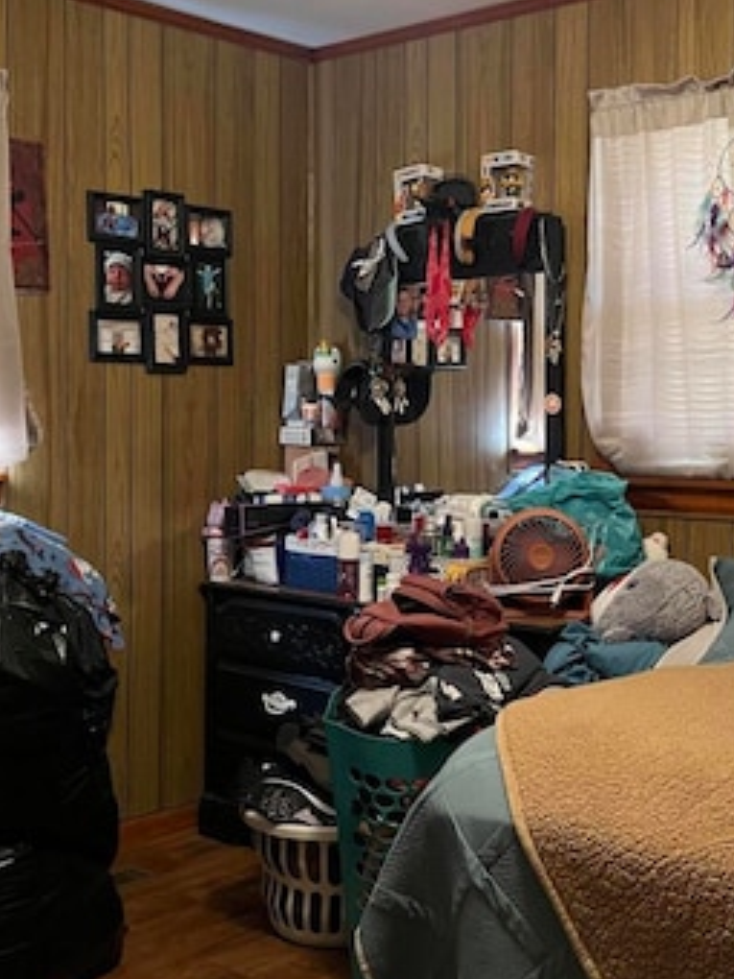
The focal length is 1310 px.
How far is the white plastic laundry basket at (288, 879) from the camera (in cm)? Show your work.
Edges: (291, 822), (303, 947)
Real span ≈ 28.6 cm
Span in the image = √((303 − 291)² + (947 − 822)²) = 126 px
Distance from the camera = focal length × real span / span in the image = 1310 × 28.6 / 126 = 297.3 cm
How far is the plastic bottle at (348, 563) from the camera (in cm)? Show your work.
Edges: (348, 525), (349, 601)
Real span ≈ 20.2 cm
Span in the image = √((349 − 348)² + (601 − 525)²) = 76 px
Distance from the camera = focal length × real span / span in the image = 1310 × 20.2 / 76 = 348.2 cm
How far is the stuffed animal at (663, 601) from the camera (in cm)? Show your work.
Edges: (592, 608), (721, 608)
Real span ≈ 28.9 cm
Span in the image = 721 − 592 = 129 px
Distance from the camera = focal length × real span / span in the image = 1310 × 28.9 / 129 = 293.5 cm
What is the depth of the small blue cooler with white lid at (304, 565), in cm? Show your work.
Edges: (278, 565), (338, 565)
Real span ≈ 16.6 cm
Span in the image = 338 − 278 = 60 px
Distance from the camera = focal length × real span / span in the image = 1310 × 16.6 / 60 = 362.4 cm
